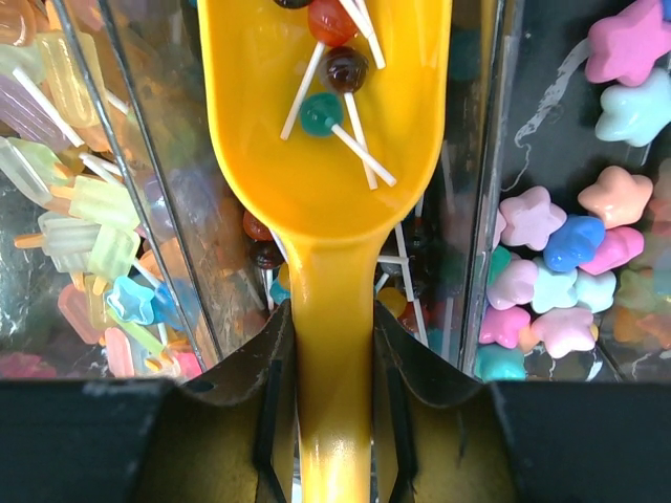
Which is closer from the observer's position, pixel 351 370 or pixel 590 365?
pixel 351 370

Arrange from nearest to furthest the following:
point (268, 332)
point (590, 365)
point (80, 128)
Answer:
point (268, 332), point (80, 128), point (590, 365)

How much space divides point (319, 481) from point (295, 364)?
1.68 inches

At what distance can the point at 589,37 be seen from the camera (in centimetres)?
12.4

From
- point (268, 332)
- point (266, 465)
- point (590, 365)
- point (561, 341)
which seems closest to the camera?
point (266, 465)

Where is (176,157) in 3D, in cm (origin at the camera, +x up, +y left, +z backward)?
(2.6, 4.2, -10.6)

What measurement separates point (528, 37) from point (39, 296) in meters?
0.238

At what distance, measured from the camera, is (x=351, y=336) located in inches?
4.50

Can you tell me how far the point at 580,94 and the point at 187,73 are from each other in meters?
0.129

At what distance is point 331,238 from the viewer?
109mm

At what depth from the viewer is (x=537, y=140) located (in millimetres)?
148

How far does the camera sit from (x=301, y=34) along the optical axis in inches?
4.83

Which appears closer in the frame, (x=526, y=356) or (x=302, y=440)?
(x=302, y=440)

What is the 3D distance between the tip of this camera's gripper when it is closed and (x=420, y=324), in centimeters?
4.6

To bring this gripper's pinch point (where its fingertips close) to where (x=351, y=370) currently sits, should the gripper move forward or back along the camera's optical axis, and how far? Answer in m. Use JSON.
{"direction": "back", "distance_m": 0.034}

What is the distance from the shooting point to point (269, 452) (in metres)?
0.069

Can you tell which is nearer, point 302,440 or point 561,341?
point 302,440

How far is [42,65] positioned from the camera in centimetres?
12.4

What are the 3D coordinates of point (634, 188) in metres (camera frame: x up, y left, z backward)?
(0.024, -0.105, -0.145)

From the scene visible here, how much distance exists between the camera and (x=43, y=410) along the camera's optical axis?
3.3cm

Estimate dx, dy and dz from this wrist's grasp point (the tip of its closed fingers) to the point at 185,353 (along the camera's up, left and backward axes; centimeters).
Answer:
(-2.5, 6.8, -3.5)

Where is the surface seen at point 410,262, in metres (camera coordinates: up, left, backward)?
(-0.003, -0.028, -0.162)

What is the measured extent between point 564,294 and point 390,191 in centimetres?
9.5

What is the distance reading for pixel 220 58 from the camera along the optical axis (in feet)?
0.348

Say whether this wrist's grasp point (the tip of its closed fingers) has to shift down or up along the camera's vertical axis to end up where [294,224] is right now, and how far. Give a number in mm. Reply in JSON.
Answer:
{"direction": "up", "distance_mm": 28}

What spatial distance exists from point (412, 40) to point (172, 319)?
0.451ft

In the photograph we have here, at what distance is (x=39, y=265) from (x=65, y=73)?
105 millimetres
